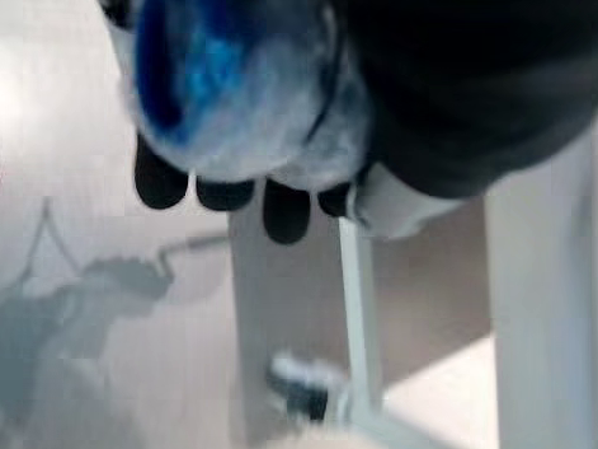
Distance of the point at <352, 157> relative to the point at <71, 425> (cm)?
56.9 cm
Depth of the point at <414, 442> from the viewer (cm)?
48.8 cm
Check which of the point at <219, 176> and the point at <83, 144> is farther from the camera.
the point at <83, 144>
camera to the point at <352, 157> longer than camera to the point at <166, 234>? Write 1 for yes and 0 for no.
0
In this image, is the point at <43, 412> over 70 cm away from the camera? Write 1 for yes and 0 for no.
0
Using depth, how far is the point at <43, 412> from the point at <83, 144> (cm)?
34.5 cm
Along the viewing direction, how far away is the point at <71, 425> (cm)?
49.1 cm
How far are the point at <414, 442> and the point at <219, 176> from each other (cm)?
50.9 cm
